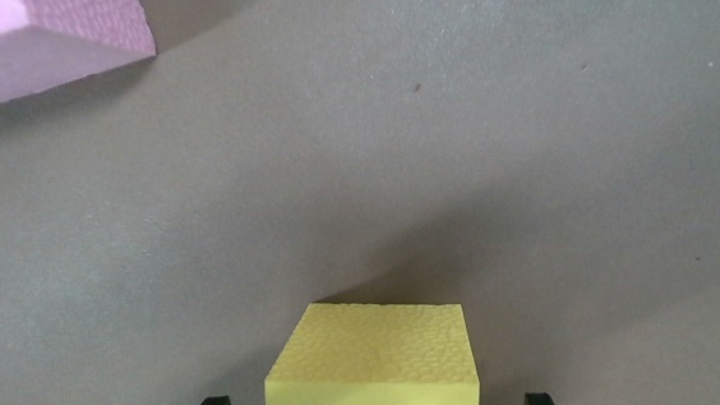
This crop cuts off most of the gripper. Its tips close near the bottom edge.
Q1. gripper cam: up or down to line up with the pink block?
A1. up

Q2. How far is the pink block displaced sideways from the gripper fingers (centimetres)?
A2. 8.5 left

